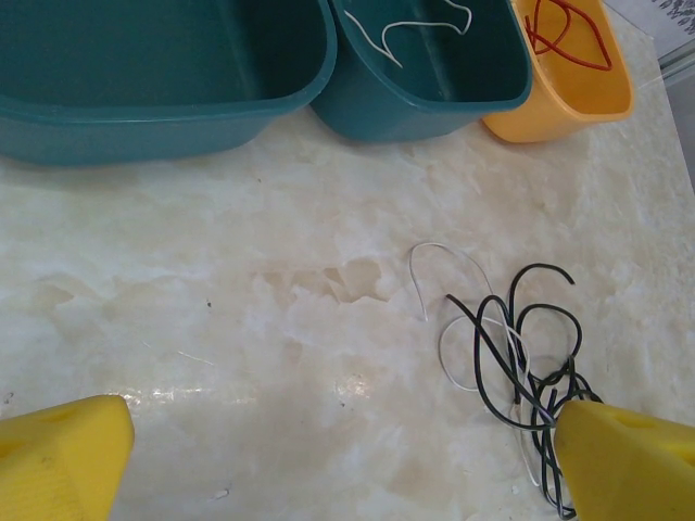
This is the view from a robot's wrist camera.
<question>If the orange bin at (576, 97) were pushed directly toward the centre of the photo, which way would it move in the image, left or right?
Options: right | left</question>
<answer>left</answer>
<question>Hooking the orange bin at (576, 97) and towing it rightward across the picture would take it which way, away from the centre or toward the centre?
Options: toward the centre | away from the centre</question>
<answer>away from the centre</answer>
<question>If this photo were printed mirror-reversed across a two-page spread, which page would the teal bin at (457, 78) be on, right or left?
Options: left | right</question>
<answer>left</answer>
